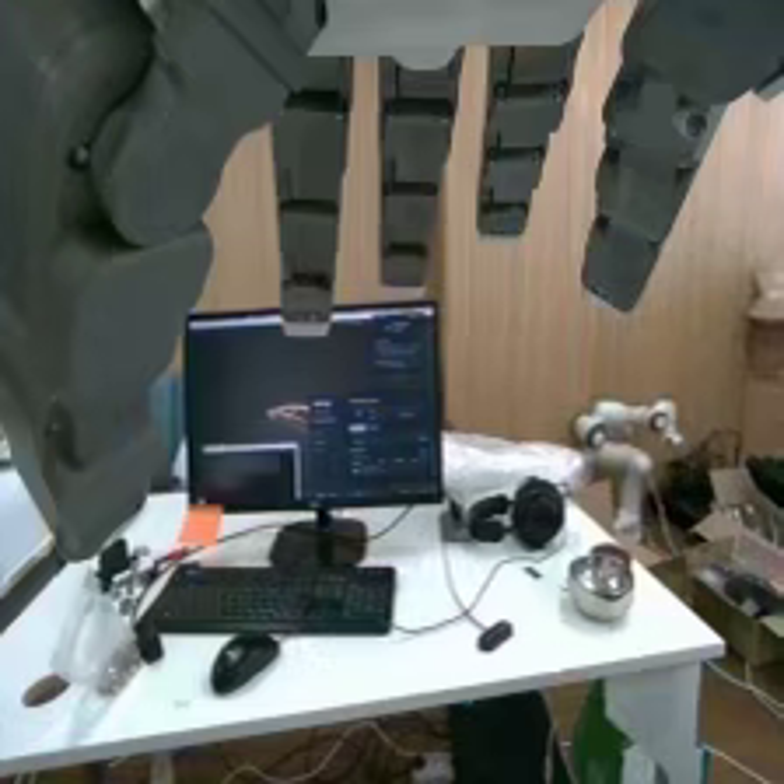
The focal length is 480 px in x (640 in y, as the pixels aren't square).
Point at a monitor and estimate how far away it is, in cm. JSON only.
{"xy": [344, 418], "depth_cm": 101.6}
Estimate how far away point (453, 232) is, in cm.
252.4
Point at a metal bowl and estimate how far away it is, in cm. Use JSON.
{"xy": [603, 582], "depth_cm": 83.4}
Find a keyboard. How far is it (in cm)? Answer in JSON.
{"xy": [201, 600], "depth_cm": 87.8}
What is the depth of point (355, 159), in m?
2.568
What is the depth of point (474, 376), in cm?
261.8
